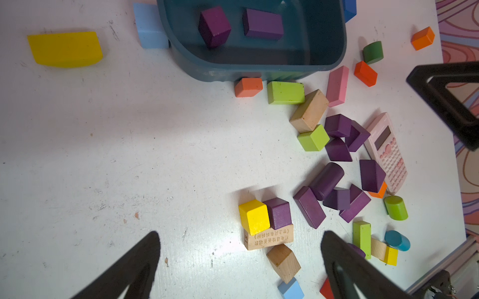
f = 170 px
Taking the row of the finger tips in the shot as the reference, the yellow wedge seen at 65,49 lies above it.
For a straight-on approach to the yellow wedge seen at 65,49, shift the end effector 16.9 cm left and 9.4 cm up.
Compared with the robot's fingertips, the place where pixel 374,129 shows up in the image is higher.
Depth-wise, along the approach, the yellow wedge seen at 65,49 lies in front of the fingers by 12.2 cm.
